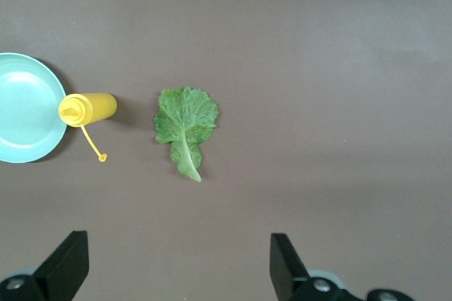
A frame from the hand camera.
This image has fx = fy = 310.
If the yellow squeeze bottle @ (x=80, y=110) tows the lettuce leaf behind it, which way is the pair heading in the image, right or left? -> left
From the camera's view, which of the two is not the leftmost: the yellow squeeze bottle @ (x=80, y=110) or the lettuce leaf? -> the lettuce leaf
